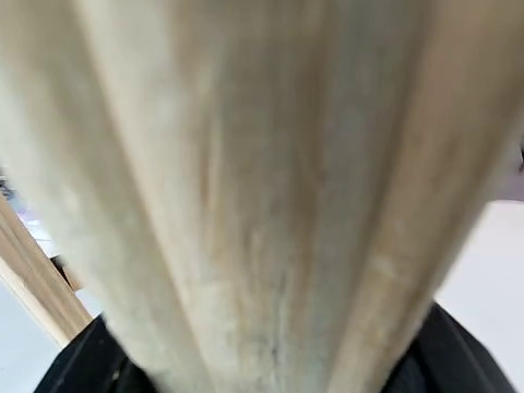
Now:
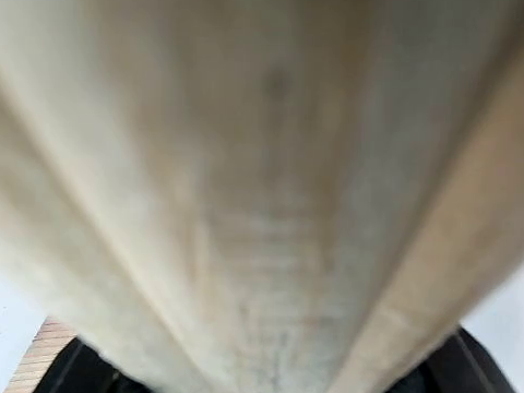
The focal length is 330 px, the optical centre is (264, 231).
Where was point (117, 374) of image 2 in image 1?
on the gripper
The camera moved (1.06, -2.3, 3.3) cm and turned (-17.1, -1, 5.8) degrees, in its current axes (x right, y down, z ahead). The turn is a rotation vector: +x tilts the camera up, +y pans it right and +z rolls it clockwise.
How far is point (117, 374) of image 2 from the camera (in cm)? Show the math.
Same point in image 1: it moves with the camera, so can't triangulate
Depth: about 5.7 cm
